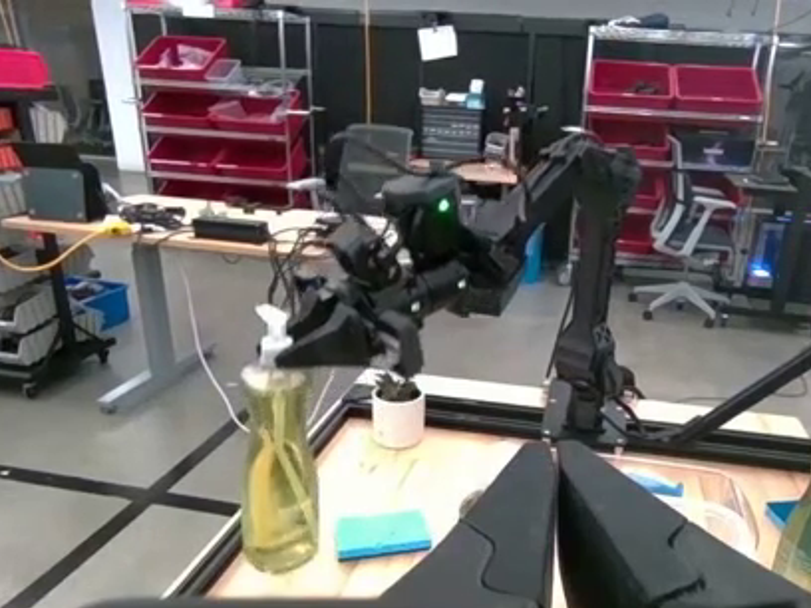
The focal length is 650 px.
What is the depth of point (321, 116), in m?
4.99
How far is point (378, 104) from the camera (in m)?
4.94
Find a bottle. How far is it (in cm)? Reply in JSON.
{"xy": [279, 505], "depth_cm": 58.1}
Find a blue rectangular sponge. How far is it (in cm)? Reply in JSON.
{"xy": [376, 535], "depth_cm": 72.5}
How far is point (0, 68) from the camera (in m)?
2.44
